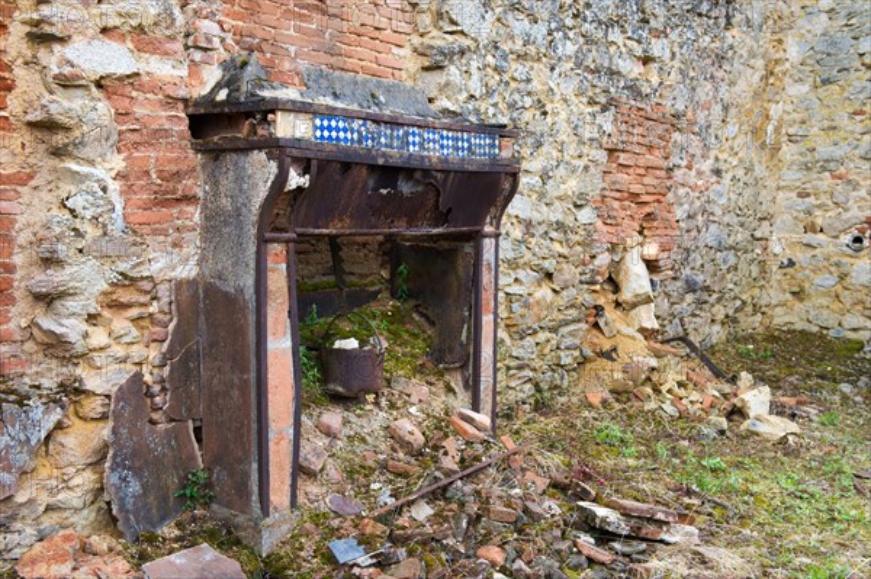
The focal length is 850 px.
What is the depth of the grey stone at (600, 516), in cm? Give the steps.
Edges: (576, 509), (630, 527)
Real span ≈ 28.4 cm
Span in pixels = √((630 − 576)² + (527 − 509)²) = 57 px
Distance = focal length × real span / span in pixels = 850 × 28.4 / 57 = 423.5 cm
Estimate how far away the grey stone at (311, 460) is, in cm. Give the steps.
Edges: (312, 443), (312, 475)
Real span ≈ 15.7 cm
Span in pixels = 475 − 443 = 32 px
Distance = focal length × real span / span in pixels = 850 × 15.7 / 32 = 417.0 cm
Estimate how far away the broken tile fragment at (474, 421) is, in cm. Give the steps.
Edges: (456, 410), (491, 427)
Real span ≈ 22.9 cm
Span in pixels = √((491 − 456)² + (427 − 410)²) = 39 px
Distance = focal length × real span / span in pixels = 850 × 22.9 / 39 = 499.1 cm
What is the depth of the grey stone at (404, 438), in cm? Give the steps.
Edges: (392, 421), (422, 449)
Real span ≈ 22.1 cm
Span in pixels = √((422 − 392)² + (449 − 421)²) = 41 px
Distance = focal length × real span / span in pixels = 850 × 22.1 / 41 = 458.2 cm
